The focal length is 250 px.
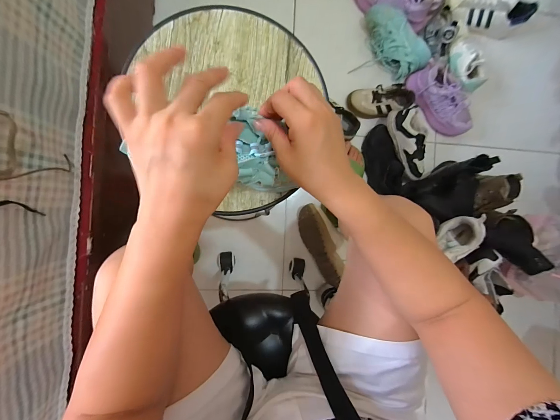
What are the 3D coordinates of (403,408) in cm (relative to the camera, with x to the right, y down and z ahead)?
(17.2, 27.8, 34.9)

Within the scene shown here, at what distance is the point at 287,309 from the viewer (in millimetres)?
480

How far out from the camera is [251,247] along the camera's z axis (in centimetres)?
79.4

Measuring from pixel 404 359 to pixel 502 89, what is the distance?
1219mm

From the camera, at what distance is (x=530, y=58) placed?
0.925m

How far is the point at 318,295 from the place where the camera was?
79.0 cm

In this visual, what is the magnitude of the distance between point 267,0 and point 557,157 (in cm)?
119.7

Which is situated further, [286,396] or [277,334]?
[277,334]

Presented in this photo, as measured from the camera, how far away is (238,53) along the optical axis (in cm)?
34.8

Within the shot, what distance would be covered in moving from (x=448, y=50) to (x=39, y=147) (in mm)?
1075

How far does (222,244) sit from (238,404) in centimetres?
48.3

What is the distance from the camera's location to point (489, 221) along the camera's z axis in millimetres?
802

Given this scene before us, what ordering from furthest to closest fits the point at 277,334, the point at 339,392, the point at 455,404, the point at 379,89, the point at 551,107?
1. the point at 551,107
2. the point at 379,89
3. the point at 277,334
4. the point at 339,392
5. the point at 455,404

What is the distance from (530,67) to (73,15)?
139.1 cm

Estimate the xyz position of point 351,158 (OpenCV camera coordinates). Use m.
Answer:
(0.218, -0.159, 0.766)

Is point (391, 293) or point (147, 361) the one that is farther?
point (391, 293)

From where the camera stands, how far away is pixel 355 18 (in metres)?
0.805

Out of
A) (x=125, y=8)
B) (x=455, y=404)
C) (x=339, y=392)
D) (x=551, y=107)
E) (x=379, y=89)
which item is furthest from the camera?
(x=551, y=107)

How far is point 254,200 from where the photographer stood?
1.159 ft

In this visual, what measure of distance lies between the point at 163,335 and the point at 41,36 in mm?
437

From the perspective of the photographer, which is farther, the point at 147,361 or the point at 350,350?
the point at 350,350

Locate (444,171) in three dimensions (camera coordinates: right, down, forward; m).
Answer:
(0.498, -0.117, 0.757)

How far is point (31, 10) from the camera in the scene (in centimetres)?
33.3
